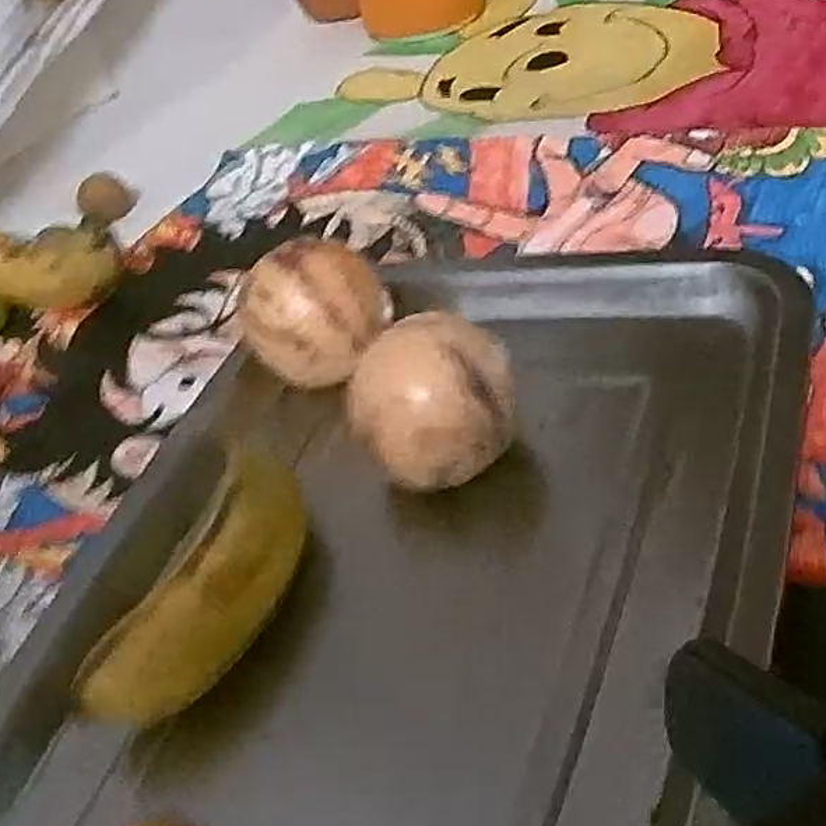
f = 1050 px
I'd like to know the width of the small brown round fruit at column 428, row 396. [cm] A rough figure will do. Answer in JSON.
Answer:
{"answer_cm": 5}
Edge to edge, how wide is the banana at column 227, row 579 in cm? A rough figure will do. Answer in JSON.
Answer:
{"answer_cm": 3}
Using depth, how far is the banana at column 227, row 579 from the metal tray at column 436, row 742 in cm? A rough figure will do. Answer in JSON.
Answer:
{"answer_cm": 7}
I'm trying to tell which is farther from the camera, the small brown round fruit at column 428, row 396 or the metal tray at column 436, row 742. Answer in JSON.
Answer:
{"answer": "small brown round fruit"}
